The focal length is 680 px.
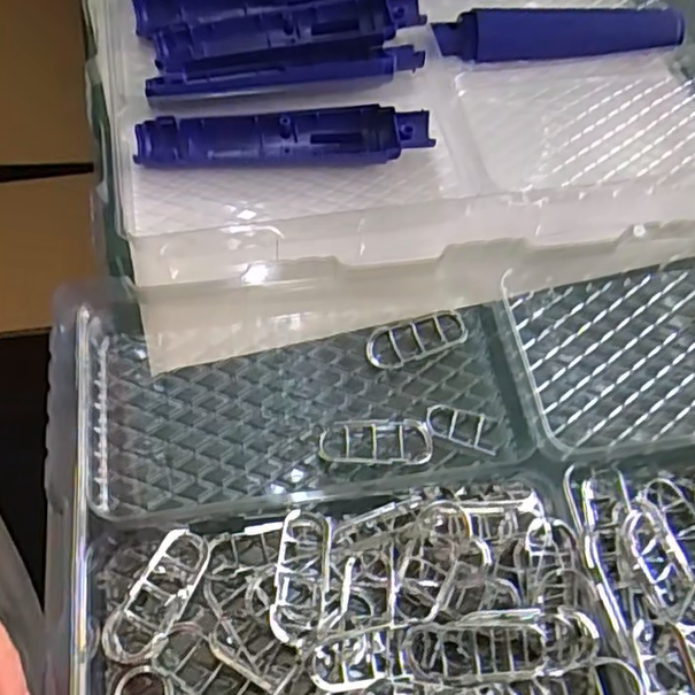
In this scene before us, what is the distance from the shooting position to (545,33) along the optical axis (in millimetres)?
456

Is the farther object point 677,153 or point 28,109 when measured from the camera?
point 28,109

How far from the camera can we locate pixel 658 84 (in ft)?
1.484

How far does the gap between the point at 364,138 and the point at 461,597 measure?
263 mm

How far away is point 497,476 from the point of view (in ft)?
0.985

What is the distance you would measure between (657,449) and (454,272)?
0.130 m

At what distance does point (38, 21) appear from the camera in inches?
30.58

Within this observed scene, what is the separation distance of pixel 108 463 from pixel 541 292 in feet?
0.771

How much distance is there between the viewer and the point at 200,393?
0.326 meters

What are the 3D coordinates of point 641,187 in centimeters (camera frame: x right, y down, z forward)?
(17.2, -9.3, 39.7)

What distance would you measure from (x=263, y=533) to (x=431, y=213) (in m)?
0.193

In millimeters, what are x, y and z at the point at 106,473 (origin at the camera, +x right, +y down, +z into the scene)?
(-108, 56, 302)

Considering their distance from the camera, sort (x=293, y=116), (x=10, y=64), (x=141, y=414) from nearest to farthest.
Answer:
(x=141, y=414) → (x=293, y=116) → (x=10, y=64)

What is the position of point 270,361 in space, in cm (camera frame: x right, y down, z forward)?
(-3.8, 0.7, 33.6)

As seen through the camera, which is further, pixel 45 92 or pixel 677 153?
pixel 45 92

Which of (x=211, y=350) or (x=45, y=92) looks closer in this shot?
(x=211, y=350)

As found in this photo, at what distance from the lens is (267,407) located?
12.80 inches

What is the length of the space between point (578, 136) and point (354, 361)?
0.685 ft

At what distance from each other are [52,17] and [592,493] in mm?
783

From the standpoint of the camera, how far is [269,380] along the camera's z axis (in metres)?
0.331

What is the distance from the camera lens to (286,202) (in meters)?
0.388

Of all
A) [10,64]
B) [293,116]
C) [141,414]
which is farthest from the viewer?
[10,64]

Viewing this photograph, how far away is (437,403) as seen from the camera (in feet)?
1.081
